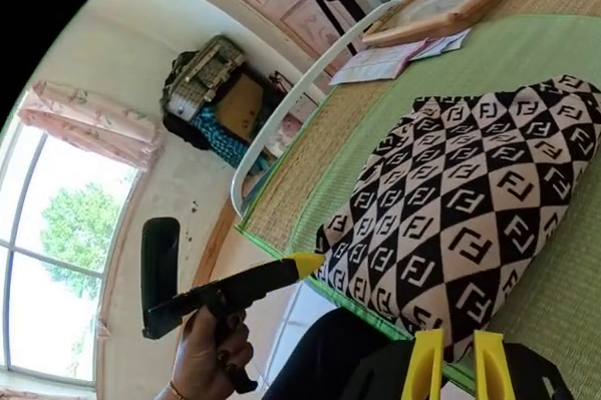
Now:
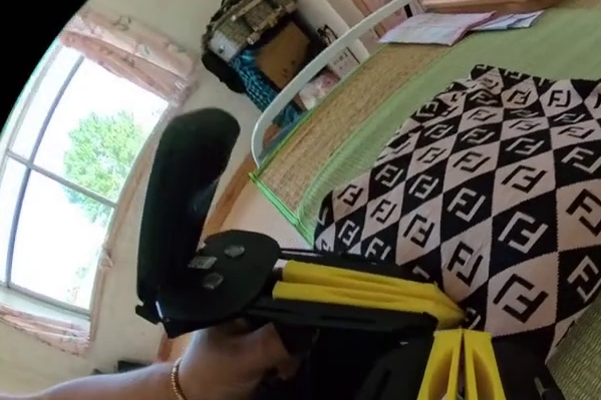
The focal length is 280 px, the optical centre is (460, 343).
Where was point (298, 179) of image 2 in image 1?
[282, 223]
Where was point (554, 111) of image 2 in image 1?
[485, 123]
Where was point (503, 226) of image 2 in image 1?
moved
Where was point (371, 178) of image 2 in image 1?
[351, 206]
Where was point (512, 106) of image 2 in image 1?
[451, 125]
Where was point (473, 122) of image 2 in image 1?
[423, 147]
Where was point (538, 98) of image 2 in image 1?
[470, 112]
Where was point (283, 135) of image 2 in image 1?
[259, 185]
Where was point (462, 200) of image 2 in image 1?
moved
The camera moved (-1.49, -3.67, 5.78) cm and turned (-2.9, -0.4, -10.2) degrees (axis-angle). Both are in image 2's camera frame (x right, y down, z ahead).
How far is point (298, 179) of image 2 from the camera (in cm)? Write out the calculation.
Same point in image 1: (282, 223)
Lens distortion: too large to triangulate
Depth by eye ≈ 46.0 cm
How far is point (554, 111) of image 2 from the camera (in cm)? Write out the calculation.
Same point in image 1: (485, 123)
Lens distortion: too large to triangulate
Depth by eye ≈ 22.9 cm
